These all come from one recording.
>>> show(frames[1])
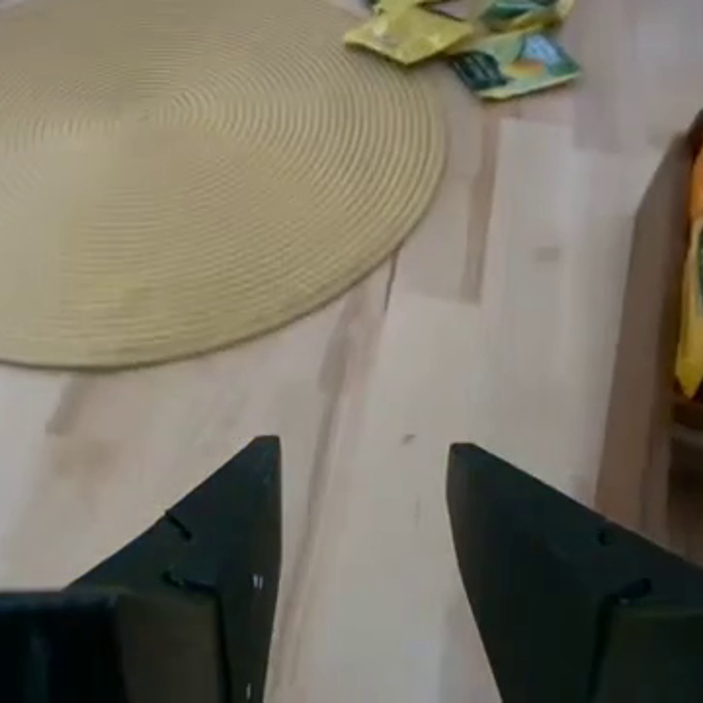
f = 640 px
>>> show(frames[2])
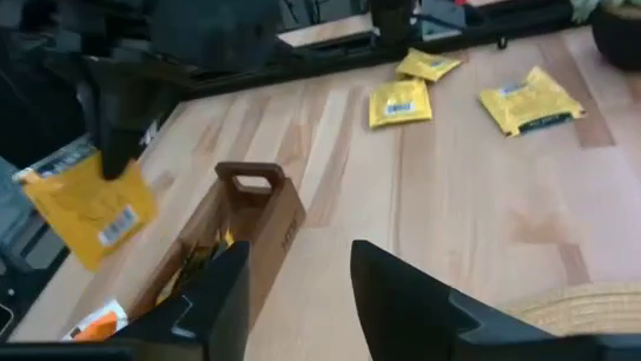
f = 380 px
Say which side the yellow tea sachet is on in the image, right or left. right
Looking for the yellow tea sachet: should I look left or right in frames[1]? right
